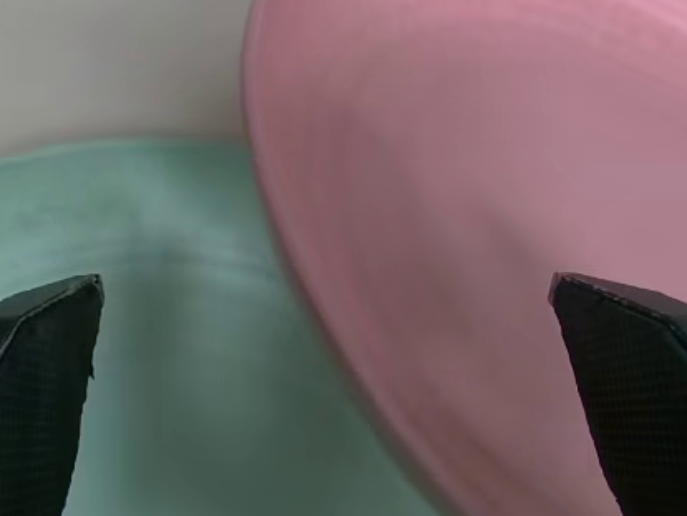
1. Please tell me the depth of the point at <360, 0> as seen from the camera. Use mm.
163
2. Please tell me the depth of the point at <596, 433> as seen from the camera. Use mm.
96
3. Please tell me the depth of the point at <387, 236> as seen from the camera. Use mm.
137
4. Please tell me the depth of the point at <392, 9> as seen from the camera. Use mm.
168
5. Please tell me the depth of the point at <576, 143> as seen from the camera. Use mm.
176
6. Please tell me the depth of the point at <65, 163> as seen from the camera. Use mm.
125
